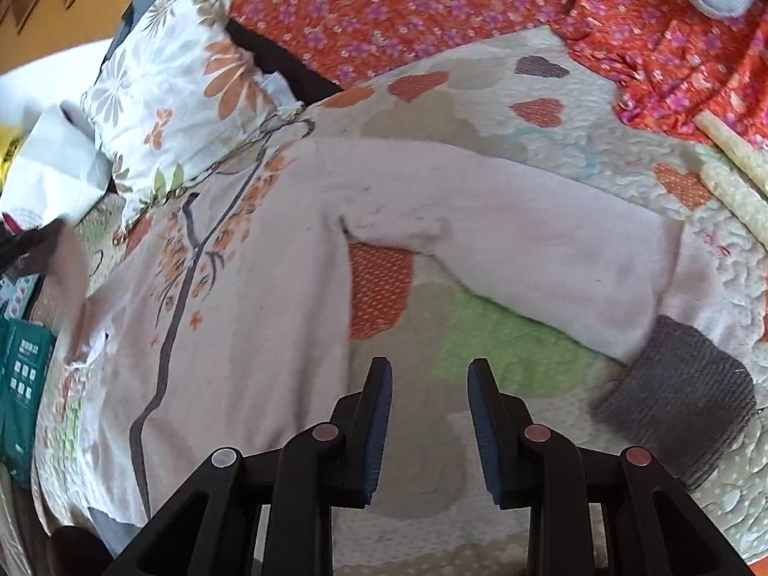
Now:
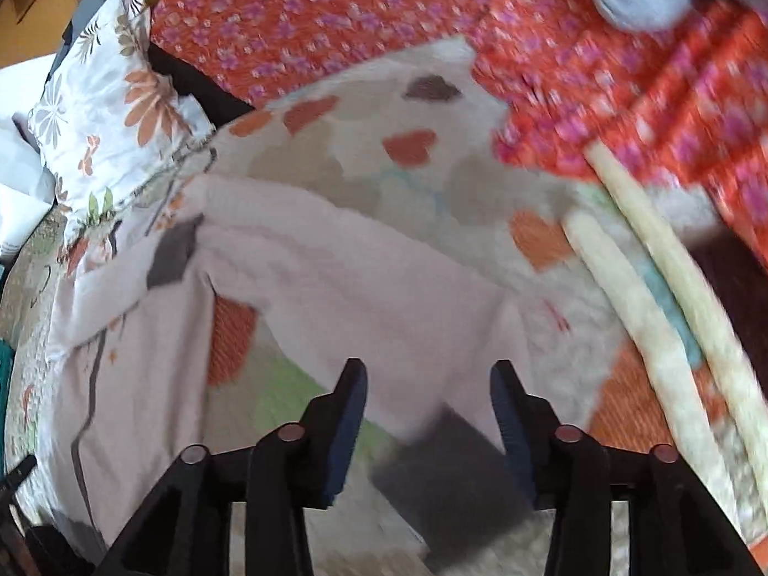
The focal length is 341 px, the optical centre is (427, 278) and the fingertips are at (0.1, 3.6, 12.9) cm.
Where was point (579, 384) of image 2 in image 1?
[747, 296]
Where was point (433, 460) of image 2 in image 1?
[664, 376]
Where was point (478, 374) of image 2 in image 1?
[683, 287]
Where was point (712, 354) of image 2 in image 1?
out of view
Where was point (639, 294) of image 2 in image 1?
out of view
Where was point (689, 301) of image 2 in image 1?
out of view
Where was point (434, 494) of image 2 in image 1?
[675, 411]
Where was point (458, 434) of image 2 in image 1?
[686, 344]
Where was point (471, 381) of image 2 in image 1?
[681, 295]
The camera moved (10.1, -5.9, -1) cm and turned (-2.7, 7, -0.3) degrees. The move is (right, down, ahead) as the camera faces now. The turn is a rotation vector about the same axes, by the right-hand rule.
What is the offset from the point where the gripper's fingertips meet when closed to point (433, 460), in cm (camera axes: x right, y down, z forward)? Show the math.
Match in image 1: (664, 376)
Lens distortion: too large to triangulate
Estimated depth ~ 17.0 cm
Right of the camera ~ 0.3 cm
Down from the camera ~ 10.1 cm
Offset = (right, down, depth) - fingertips = (0.3, 10.1, 17.0) - (0.1, 3.6, 12.9) = (0.2, 6.5, 4.1) cm
Is that point where the fingertips would close? no
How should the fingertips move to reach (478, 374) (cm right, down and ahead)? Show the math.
Match in image 1: (683, 287)
Lens distortion: too large to triangulate
Estimated depth ~ 19.0 cm
Right of the camera ~ 2.9 cm
Down from the camera ~ 5.5 cm
Offset = (right, down, depth) - fingertips = (2.9, 5.5, 19.0) - (0.1, 3.6, 12.9) = (2.8, 1.9, 6.1) cm
Is that point where the fingertips would close? no
